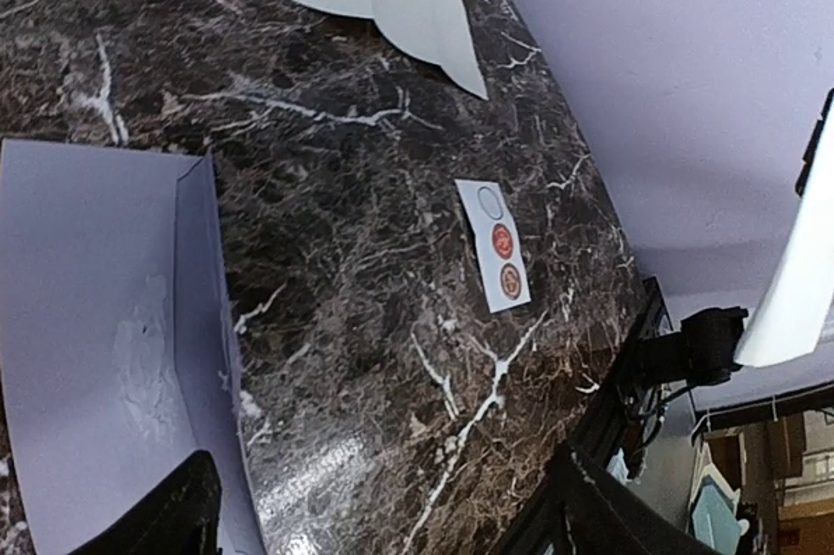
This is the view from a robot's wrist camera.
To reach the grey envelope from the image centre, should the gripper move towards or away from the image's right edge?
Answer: away from
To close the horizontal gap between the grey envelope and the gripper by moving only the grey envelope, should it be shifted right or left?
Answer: right
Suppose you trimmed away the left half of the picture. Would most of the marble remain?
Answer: no
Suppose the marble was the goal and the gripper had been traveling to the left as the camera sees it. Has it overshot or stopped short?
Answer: stopped short
